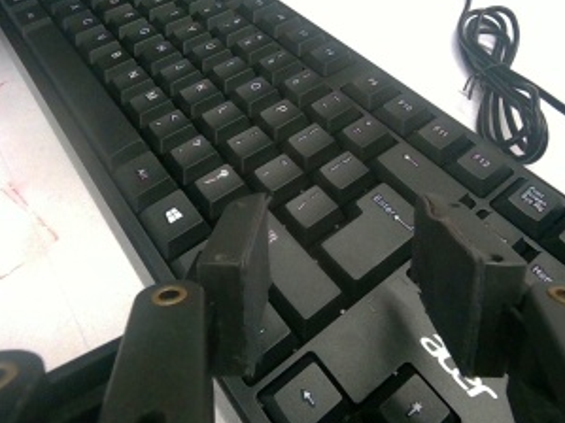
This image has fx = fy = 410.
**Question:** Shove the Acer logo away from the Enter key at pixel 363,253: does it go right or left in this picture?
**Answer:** right

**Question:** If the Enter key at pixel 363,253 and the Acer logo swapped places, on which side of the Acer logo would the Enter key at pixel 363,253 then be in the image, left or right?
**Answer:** right

